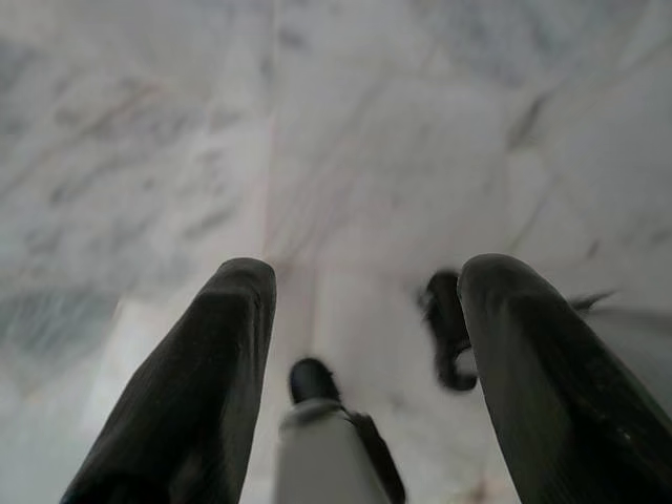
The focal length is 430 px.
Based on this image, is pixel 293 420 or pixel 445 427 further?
pixel 445 427

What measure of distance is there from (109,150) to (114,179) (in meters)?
0.04

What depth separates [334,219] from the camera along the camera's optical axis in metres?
0.64

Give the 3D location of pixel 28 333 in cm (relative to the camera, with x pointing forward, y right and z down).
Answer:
(60.5, -44.0, 11.8)

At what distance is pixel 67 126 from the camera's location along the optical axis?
62.5 centimetres

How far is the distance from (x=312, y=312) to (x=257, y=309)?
1.839 feet

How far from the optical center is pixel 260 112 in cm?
63.6

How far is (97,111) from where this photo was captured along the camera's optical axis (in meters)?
0.63

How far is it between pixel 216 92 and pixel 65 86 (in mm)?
221

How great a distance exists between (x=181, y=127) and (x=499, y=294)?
63.9 cm

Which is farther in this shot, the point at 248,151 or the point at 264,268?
the point at 248,151

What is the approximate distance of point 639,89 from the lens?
780 millimetres

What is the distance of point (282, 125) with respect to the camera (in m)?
0.64

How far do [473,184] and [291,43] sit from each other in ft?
1.13

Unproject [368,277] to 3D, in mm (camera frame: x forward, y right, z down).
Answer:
(639, 42, 40)

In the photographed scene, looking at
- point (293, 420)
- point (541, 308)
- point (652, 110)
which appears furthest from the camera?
point (652, 110)

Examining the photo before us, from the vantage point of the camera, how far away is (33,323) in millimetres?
605

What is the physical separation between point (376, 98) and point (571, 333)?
2.048ft

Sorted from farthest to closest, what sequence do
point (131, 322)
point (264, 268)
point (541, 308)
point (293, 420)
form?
1. point (131, 322)
2. point (293, 420)
3. point (264, 268)
4. point (541, 308)

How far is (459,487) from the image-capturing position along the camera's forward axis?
63.5 cm

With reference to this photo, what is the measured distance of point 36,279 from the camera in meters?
0.61

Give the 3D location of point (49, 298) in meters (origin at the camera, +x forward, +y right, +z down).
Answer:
(0.609, -0.414, 0.069)

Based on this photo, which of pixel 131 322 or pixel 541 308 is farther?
pixel 131 322
